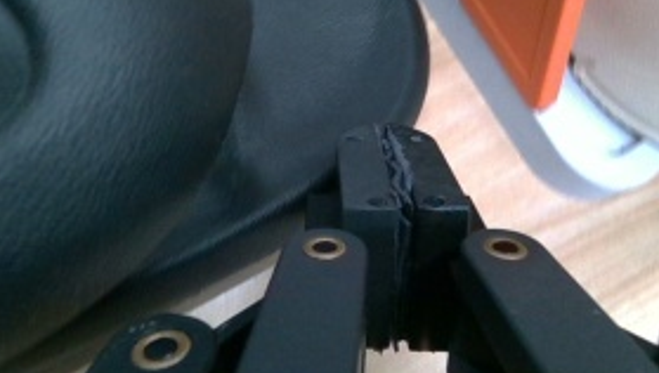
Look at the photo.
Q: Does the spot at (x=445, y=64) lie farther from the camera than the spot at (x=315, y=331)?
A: Yes.
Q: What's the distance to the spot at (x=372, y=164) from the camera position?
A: 93 millimetres.
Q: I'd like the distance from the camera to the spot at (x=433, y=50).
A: 142 millimetres.
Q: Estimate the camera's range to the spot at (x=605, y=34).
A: 126 millimetres.
